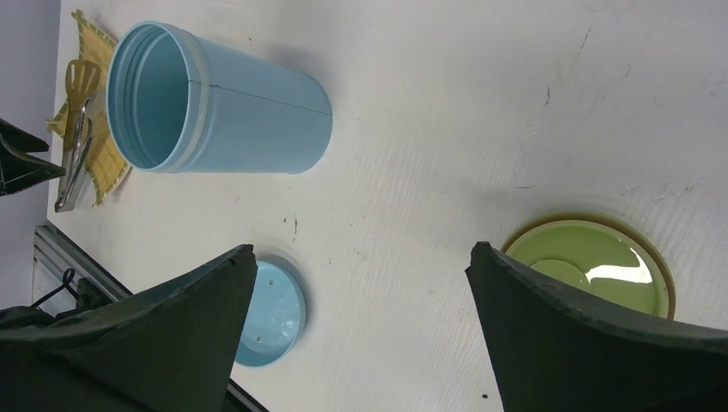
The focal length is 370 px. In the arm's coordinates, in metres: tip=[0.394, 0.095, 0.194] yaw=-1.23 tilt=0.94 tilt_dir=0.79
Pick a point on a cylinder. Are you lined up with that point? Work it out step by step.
Cylinder: at (232, 103)
Where the gripper would land if lowered straight down: (473, 219)
Gap right in the image ≈ -0.137 m
Gap up in the image ≈ 0.086 m
Image right, in the arm's axes = (cos(yaw), sin(yaw)) = (cos(-1.23), sin(-1.23)) = (0.334, -0.942)
Image up, in the arm's axes = (-sin(yaw), cos(yaw)) = (0.942, 0.334)
Move = gap right × image right + gap up × image up = -0.137 × (0.334, -0.942) + 0.086 × (0.942, 0.334) = (0.035, 0.158) m
New position = tip + move = (0.394, 0.095) + (0.035, 0.158) = (0.429, 0.253) m
Length of the move = √(0.035² + 0.158²) = 0.162 m
Lined up (within 0.02 m)? 0.162 ≥ 0.02, so no
